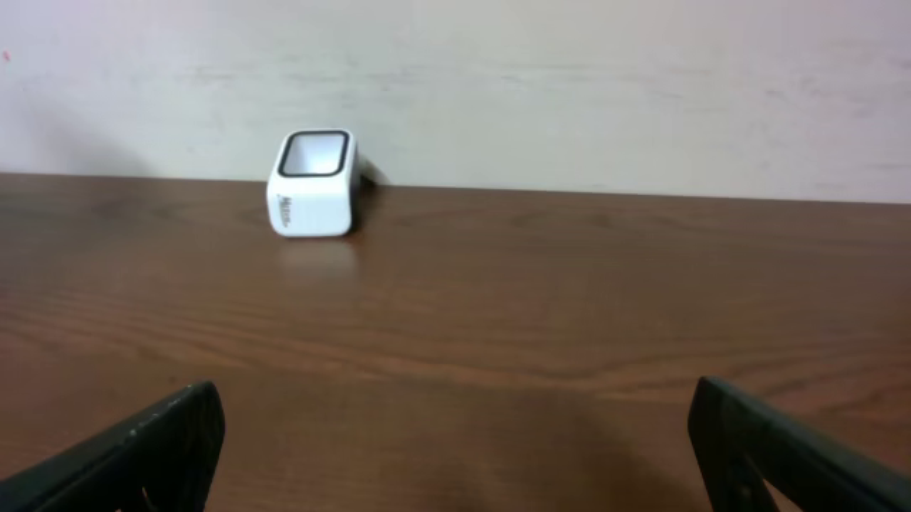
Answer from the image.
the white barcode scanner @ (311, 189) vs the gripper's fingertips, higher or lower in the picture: higher
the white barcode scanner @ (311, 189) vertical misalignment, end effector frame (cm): down by 6.6
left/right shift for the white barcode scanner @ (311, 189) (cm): left by 14.8
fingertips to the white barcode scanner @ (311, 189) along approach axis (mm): 388
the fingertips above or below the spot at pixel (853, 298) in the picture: below
